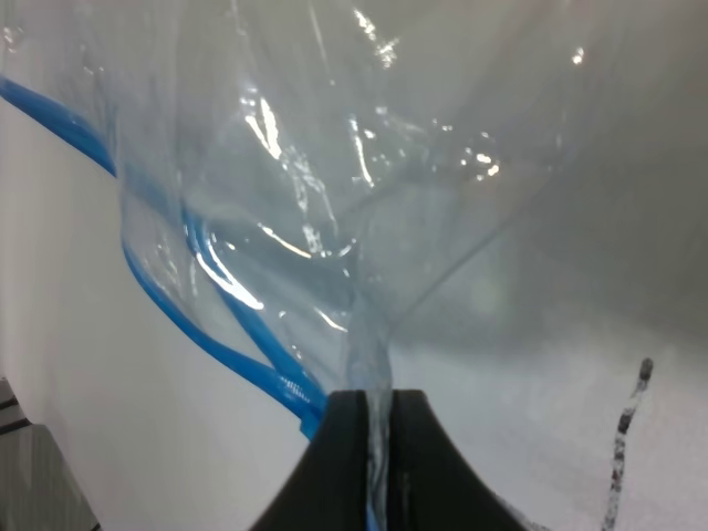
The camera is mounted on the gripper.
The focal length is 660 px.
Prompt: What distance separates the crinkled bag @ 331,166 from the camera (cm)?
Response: 19

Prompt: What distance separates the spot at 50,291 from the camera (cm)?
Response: 43

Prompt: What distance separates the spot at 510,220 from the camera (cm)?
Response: 14

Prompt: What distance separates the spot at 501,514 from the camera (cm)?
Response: 8

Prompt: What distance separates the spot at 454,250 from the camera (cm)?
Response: 16

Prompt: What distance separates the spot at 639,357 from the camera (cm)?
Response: 12

